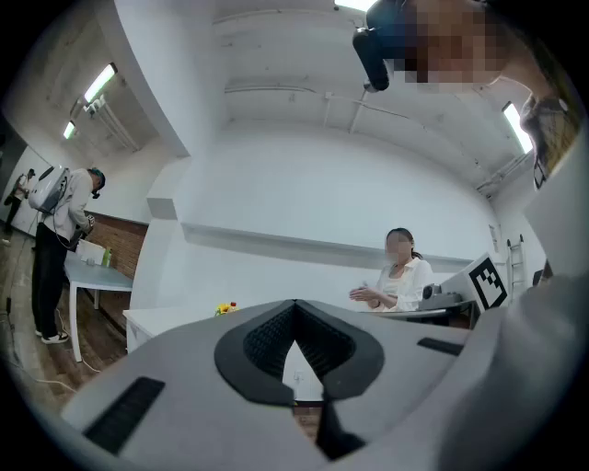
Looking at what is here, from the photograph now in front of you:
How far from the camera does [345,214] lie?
44.21 inches

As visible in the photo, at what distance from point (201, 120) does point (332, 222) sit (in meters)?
1.682

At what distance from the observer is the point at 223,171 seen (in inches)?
48.61

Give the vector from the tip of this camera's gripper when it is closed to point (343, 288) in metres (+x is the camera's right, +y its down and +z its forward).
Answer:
(0.399, 0.402, 0.968)

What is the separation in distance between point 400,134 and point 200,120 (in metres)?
2.492

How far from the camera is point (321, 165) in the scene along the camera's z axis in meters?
1.304

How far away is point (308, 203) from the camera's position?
114.1 centimetres

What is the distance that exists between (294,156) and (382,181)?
0.960 m

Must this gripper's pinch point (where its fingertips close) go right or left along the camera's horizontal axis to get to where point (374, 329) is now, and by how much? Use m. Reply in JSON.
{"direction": "right", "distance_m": 0.035}

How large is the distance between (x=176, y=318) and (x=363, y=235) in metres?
1.514

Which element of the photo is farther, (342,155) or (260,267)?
(342,155)

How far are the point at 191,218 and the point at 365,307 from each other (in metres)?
1.690

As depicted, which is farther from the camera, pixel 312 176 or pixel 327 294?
pixel 312 176

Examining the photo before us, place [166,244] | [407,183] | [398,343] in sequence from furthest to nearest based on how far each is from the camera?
[407,183] → [166,244] → [398,343]

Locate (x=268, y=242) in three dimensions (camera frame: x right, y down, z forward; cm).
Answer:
(-22.8, 7.4, 118.1)

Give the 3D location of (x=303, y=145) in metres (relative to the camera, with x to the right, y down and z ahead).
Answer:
(0.094, -0.984, 1.397)

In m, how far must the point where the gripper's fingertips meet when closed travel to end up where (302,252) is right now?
1.061

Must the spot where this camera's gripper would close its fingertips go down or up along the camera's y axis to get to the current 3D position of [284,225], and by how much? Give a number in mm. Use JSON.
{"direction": "up", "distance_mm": 115}

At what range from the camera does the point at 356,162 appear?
1354mm

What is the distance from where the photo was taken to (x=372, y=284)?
1.092 meters

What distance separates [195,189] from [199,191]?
5.9 cm

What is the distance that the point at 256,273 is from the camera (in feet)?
3.578

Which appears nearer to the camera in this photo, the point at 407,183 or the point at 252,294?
the point at 252,294

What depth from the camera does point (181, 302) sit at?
3.156ft

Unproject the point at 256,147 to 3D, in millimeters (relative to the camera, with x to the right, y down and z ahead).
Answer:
(-424, -955, 1364)

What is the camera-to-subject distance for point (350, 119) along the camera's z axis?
1.424 metres

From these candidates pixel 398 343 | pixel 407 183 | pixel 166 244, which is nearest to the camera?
pixel 398 343
